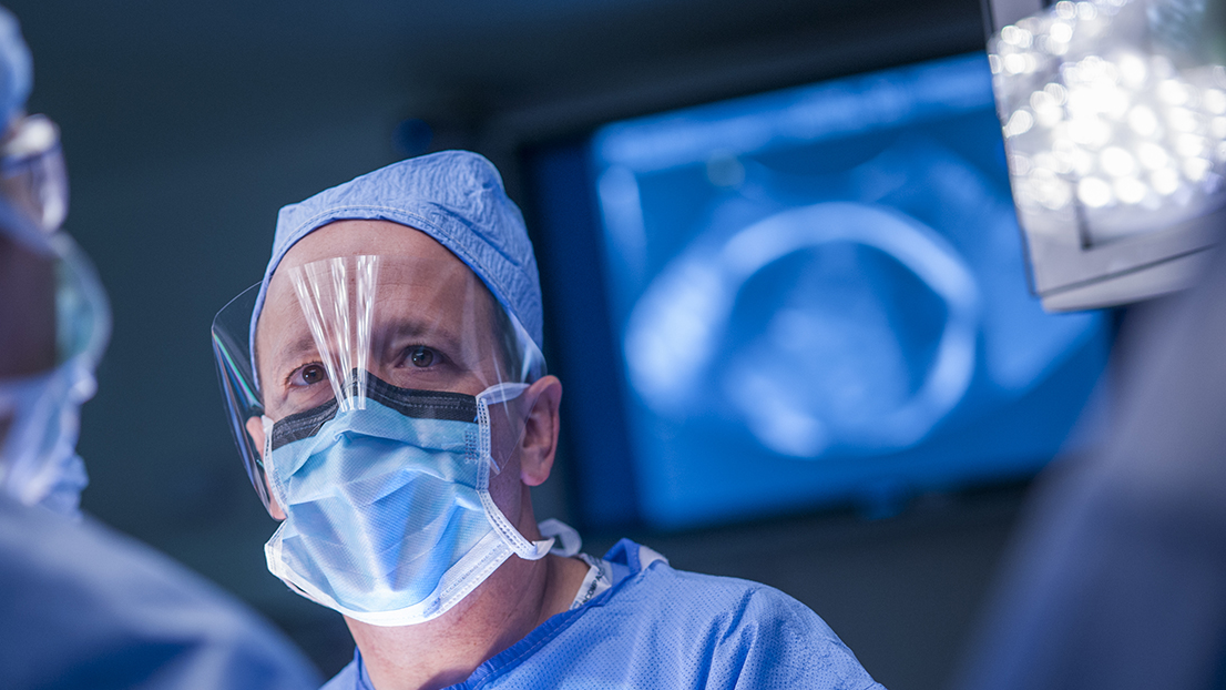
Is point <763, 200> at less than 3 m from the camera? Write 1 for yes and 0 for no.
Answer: 1
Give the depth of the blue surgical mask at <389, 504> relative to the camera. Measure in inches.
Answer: I'd say 27.6 in.
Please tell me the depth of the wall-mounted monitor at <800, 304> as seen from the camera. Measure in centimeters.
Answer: Maybe 148.5 cm.
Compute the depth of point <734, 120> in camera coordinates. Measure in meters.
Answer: Roughly 1.522 m from the viewpoint.
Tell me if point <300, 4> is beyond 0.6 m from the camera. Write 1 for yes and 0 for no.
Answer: 1
